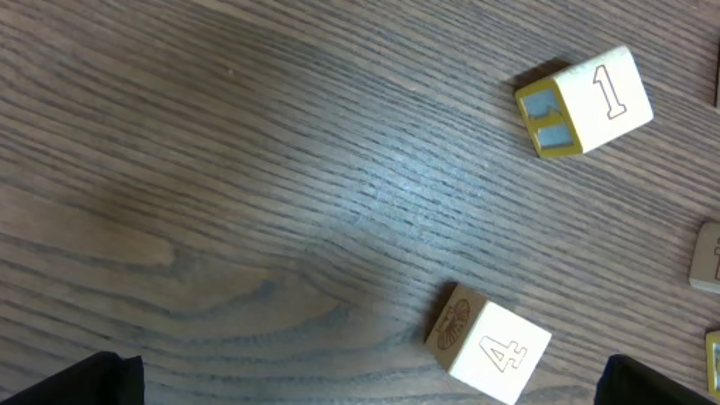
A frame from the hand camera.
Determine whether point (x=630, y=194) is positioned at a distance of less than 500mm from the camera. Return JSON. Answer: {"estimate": true}
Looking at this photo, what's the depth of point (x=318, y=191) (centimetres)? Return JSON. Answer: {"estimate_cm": 18}
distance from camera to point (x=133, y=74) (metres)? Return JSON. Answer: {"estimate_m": 0.17}
